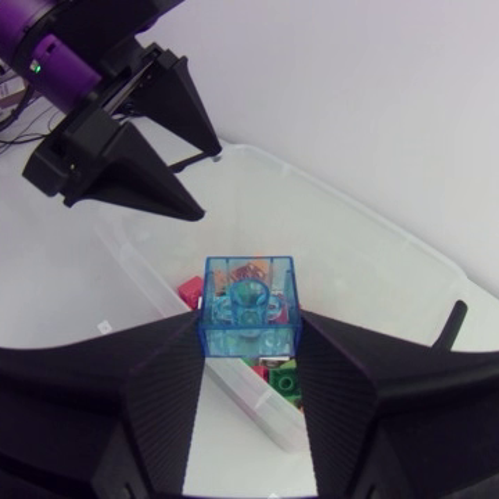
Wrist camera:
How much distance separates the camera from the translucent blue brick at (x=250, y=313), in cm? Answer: It's about 10.1 cm away.
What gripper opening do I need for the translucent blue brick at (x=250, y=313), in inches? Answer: I'd estimate 1.2 in.
